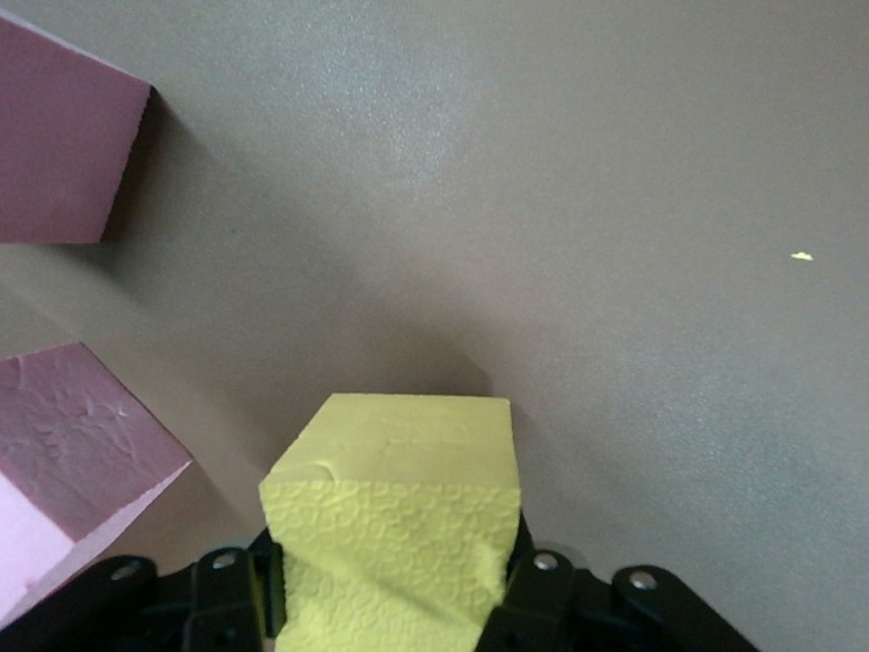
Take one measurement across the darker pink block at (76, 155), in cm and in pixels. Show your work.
Real span ≈ 6.3 cm
Endpoints: (76, 48), (76, 243)
Span in the image = 243 - 48 = 195 px
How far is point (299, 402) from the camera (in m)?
0.193
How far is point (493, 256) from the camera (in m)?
0.177
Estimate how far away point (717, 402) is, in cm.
17.8
